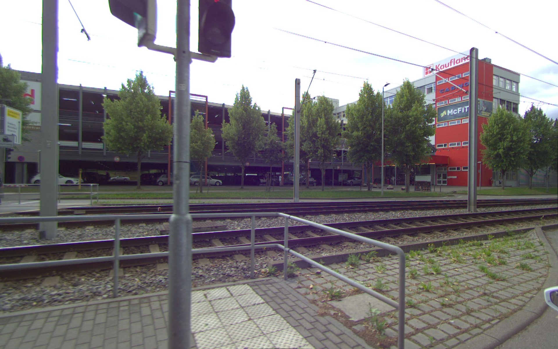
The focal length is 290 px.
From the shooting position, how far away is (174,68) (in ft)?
6.58

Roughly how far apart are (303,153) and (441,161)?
121ft

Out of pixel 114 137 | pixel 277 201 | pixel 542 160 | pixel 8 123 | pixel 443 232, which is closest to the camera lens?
pixel 443 232

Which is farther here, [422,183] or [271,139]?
[422,183]

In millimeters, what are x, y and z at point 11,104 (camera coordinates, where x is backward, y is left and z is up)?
(-22522, 21251, 5421)

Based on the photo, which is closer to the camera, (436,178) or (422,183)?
(422,183)

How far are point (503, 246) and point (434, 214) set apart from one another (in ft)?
15.5

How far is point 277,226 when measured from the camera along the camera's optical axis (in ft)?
24.3

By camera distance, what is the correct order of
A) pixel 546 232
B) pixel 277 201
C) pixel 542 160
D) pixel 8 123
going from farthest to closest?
pixel 542 160 > pixel 8 123 > pixel 277 201 > pixel 546 232

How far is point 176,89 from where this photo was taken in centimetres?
202

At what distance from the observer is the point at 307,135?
1270 inches

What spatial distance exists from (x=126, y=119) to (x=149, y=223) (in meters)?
20.8

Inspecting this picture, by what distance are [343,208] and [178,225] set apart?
281 inches

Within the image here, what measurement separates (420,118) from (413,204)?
19370mm

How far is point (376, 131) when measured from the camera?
33253mm

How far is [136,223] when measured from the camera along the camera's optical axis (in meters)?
8.34

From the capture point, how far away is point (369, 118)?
33.6m

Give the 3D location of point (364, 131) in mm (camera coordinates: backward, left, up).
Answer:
(-33476, -9764, 5115)

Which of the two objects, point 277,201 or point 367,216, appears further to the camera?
point 277,201

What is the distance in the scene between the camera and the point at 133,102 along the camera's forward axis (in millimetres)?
25835

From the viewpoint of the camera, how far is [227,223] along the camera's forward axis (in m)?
8.26

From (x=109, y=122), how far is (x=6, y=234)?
2232 cm

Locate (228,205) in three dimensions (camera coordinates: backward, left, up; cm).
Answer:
(-1300, 238, -127)
